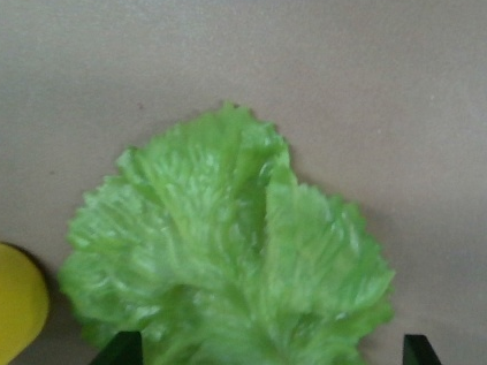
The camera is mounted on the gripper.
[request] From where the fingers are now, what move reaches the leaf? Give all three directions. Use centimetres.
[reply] 1.5cm to the left, 1.7cm up and 0.2cm forward.
